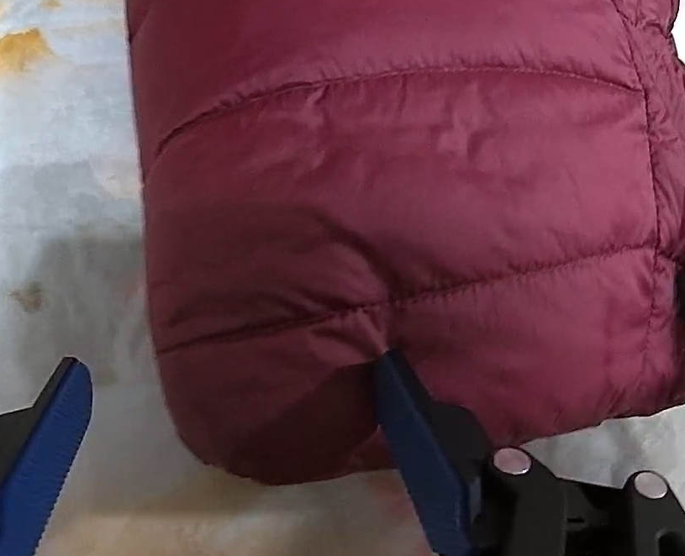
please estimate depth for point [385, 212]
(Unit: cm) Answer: 12.2
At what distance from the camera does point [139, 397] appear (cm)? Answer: 17.2
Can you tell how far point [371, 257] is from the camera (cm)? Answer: 12.4
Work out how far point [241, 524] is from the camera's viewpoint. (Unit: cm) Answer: 16.9
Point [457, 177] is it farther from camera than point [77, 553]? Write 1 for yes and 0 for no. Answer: 0
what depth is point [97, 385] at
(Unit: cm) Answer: 16.9
